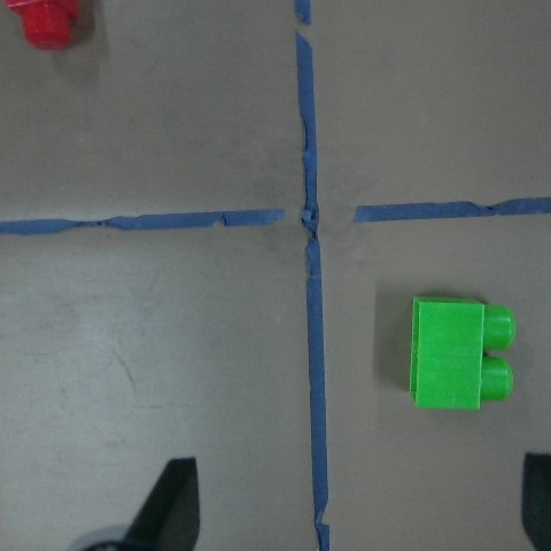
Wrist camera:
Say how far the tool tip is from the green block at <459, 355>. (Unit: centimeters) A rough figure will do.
Looks like 17 cm.
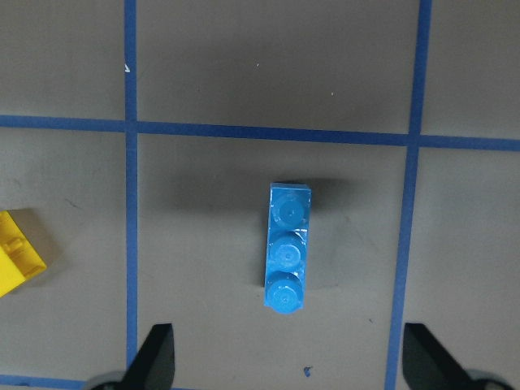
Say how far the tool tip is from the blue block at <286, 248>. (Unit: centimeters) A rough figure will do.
Looks like 11 cm.
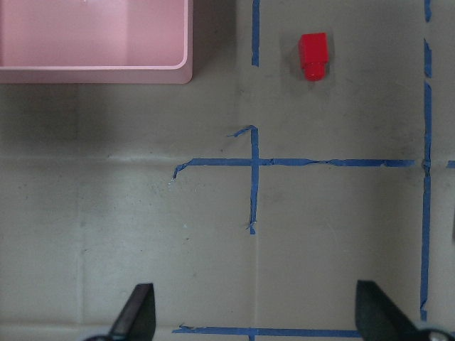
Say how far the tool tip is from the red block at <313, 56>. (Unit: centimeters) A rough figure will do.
Looks like 35 cm.
